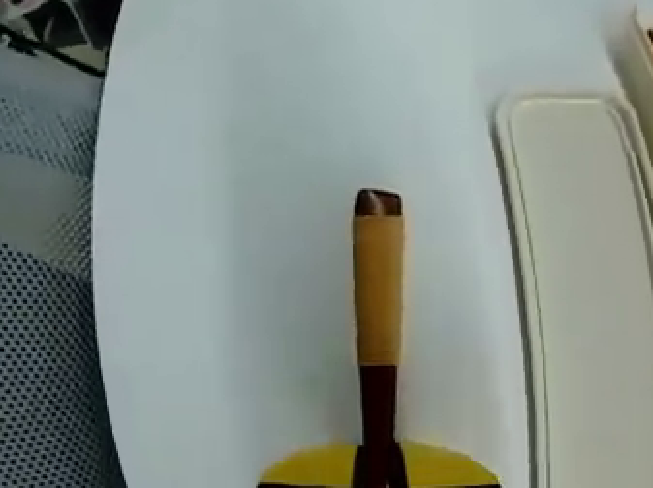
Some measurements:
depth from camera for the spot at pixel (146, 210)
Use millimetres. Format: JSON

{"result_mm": 160}

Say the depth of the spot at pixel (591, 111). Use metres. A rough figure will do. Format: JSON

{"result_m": 0.13}

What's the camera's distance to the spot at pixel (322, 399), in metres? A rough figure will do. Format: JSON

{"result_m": 0.13}

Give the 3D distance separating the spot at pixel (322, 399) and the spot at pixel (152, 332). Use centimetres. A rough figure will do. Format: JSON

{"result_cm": 7}

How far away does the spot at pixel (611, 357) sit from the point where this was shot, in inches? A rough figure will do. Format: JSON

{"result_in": 4}

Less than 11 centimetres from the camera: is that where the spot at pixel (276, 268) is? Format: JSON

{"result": false}

